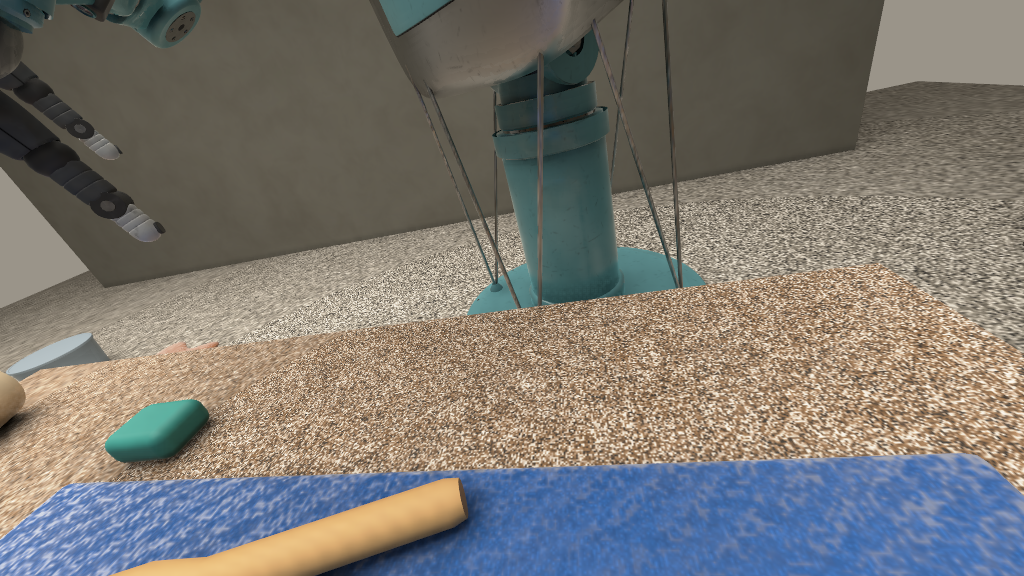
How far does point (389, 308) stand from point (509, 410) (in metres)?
1.25

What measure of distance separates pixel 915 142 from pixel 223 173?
11.605 feet

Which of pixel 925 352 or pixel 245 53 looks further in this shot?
pixel 245 53

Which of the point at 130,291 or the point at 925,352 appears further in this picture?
the point at 130,291

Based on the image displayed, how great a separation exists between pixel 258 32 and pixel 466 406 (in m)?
2.35

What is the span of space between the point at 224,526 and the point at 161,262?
3.30m

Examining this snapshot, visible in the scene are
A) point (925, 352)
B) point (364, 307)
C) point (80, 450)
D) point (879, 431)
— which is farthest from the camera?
point (364, 307)

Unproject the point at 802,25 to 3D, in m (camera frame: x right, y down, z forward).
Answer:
(1.207, -1.091, 1.567)

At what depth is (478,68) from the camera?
407mm

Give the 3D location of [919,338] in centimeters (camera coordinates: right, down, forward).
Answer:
(27.4, 3.4, 25.3)

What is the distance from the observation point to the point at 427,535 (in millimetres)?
190

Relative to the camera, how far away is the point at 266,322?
159.0 cm

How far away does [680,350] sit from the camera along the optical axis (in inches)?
11.58

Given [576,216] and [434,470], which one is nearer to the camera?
[434,470]

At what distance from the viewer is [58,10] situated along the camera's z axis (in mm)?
1882

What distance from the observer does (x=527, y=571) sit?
174mm

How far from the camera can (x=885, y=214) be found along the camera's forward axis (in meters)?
1.22

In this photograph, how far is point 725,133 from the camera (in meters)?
1.80

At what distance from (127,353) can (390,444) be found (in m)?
2.10

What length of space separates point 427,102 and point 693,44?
49.08 inches

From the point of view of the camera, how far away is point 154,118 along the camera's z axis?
2102 millimetres

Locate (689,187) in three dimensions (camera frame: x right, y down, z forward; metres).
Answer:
(0.864, -0.489, 1.836)

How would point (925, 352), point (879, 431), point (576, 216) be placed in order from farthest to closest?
1. point (576, 216)
2. point (925, 352)
3. point (879, 431)
